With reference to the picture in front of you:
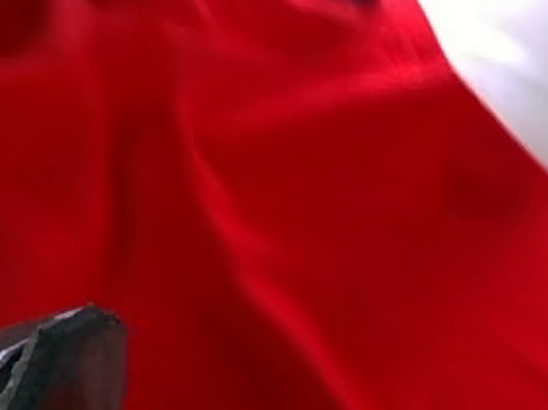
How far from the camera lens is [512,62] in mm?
331

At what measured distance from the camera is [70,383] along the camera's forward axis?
76 mm

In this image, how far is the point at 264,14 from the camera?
32.9 centimetres

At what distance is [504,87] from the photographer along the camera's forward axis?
0.318 metres

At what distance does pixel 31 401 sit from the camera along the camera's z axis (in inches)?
2.71

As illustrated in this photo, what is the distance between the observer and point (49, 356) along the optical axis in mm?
75
